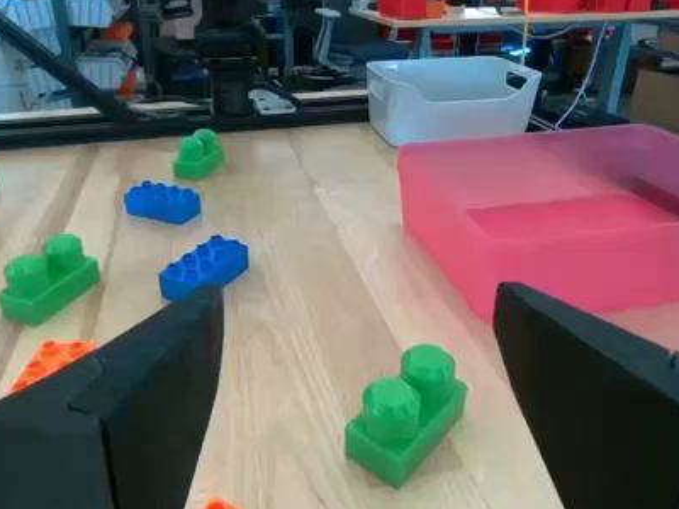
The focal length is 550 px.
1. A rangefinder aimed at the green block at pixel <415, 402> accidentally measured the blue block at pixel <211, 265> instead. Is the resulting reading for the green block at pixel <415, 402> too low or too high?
too high
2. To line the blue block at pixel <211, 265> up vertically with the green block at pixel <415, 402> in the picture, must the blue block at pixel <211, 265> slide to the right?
yes
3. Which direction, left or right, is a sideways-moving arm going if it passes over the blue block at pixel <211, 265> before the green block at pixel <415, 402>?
right
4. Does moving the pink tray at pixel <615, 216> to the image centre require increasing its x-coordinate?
no
